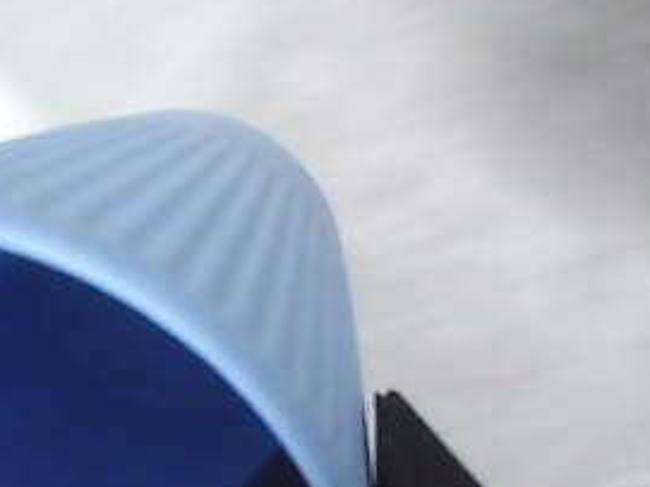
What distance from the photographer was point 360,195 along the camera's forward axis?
30.5 cm

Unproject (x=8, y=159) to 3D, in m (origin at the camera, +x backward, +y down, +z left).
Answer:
(-0.113, -0.009, 0.033)

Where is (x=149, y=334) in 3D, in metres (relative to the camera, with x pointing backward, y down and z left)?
(-0.204, 0.017, 0.032)

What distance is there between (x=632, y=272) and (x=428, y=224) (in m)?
0.06

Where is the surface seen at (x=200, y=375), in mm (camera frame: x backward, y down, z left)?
(-198, 24, 22)

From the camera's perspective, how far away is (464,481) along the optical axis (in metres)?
0.10

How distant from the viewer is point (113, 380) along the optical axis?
0.19 m

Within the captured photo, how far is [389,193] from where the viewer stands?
29.7 cm

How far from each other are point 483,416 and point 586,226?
5.7 cm

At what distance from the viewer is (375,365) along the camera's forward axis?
30.2 cm

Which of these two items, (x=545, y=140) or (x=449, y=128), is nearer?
(x=545, y=140)

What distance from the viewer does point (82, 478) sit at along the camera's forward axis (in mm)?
176

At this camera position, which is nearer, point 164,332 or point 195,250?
point 195,250

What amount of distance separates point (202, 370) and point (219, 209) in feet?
0.28

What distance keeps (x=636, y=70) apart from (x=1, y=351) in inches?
5.81

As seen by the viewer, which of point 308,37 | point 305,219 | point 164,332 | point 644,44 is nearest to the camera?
point 305,219

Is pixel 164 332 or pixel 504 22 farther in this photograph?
pixel 504 22

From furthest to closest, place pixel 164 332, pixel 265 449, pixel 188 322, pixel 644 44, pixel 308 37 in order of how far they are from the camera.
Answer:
pixel 308 37 → pixel 644 44 → pixel 164 332 → pixel 265 449 → pixel 188 322

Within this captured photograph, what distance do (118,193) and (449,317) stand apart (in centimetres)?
18.6

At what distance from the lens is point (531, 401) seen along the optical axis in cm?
26.4

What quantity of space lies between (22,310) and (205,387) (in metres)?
0.03

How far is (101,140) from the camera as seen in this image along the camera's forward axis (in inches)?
5.32

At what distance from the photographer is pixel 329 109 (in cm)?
31.3
